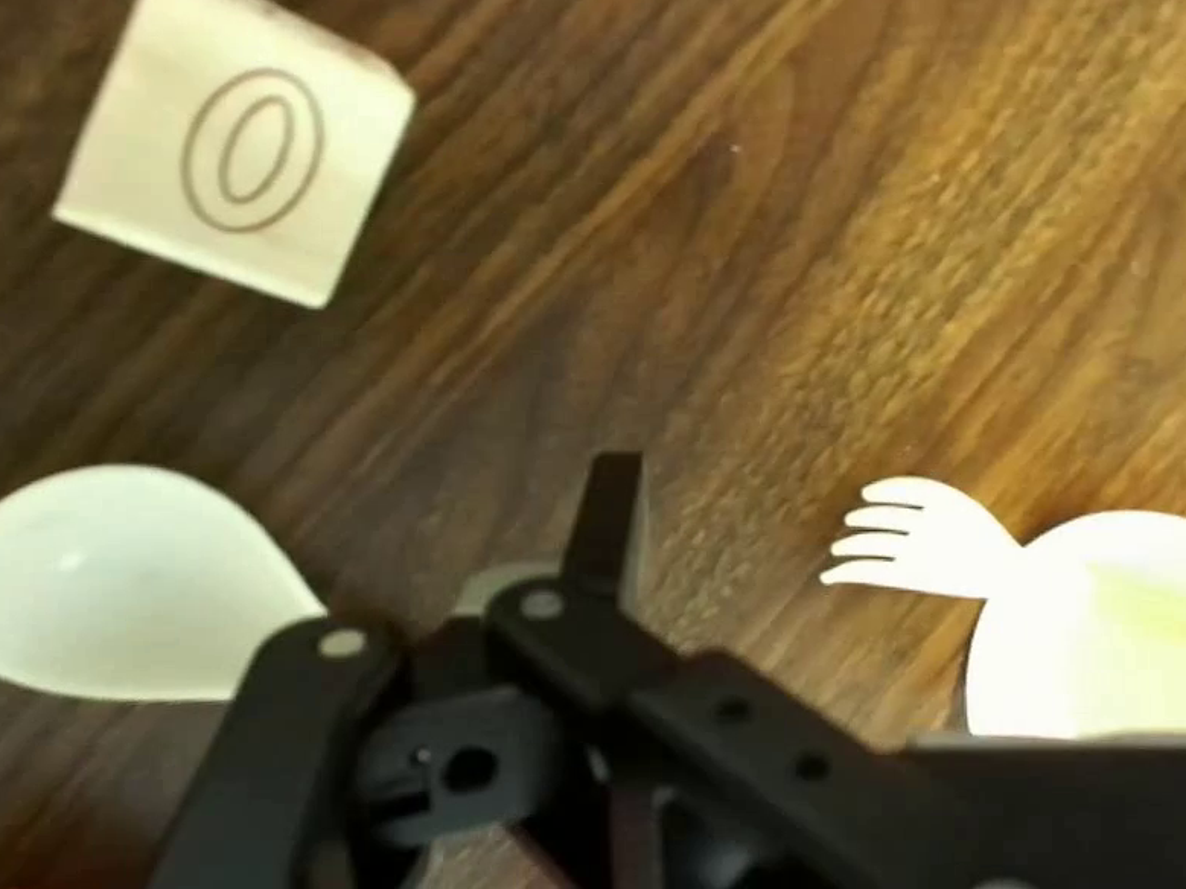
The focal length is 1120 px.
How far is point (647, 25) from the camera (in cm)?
18.3
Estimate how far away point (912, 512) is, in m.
0.254
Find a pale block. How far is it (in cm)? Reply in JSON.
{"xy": [236, 136], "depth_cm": 13.1}
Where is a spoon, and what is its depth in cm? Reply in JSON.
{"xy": [119, 586], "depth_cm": 16.5}
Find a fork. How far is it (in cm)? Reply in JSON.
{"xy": [956, 554], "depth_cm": 26.5}
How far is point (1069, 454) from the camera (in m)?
0.273
